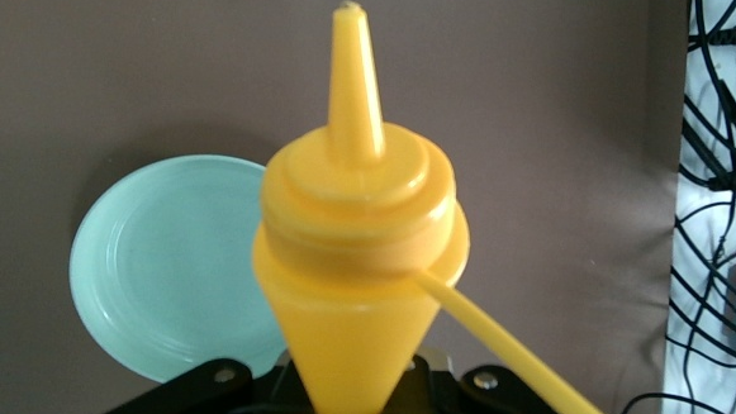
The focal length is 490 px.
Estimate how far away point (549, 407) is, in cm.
9.9
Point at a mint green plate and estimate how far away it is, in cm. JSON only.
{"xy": [167, 296], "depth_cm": 39.4}
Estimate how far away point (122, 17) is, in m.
0.344
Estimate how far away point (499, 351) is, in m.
0.083
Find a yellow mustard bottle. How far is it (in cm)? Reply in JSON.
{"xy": [361, 212], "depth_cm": 8.6}
